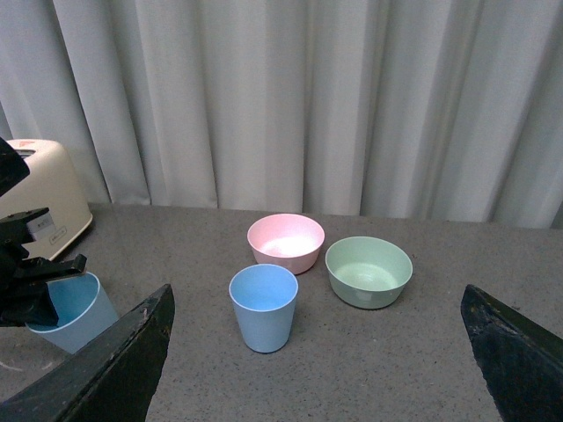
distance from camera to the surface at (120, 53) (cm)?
57.5cm
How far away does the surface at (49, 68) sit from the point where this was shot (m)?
0.564m
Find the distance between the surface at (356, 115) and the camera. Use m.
0.589m
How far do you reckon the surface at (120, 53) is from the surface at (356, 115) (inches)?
16.0in
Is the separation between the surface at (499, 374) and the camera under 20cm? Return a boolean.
true
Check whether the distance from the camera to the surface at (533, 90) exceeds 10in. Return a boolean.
true
